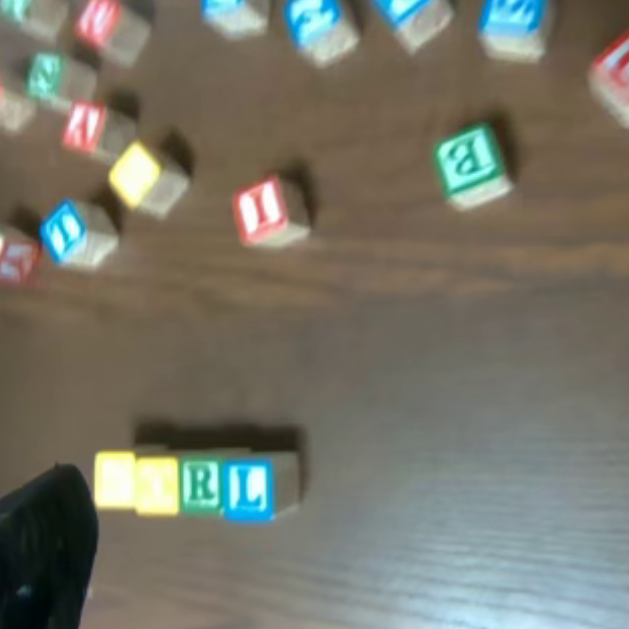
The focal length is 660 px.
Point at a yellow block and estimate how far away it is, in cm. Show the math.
Position in the image: (115, 462)
Edge pixels: (115, 452), (115, 509)
Size in the image = 509 - 452 = 57 px
Physical size ≈ 3.2 cm
Depth = focal length * physical size / size in the image = 660 * 3.2 / 57 = 37.1 cm
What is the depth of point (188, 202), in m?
0.423
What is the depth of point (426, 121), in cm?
37.3
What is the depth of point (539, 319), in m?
0.338
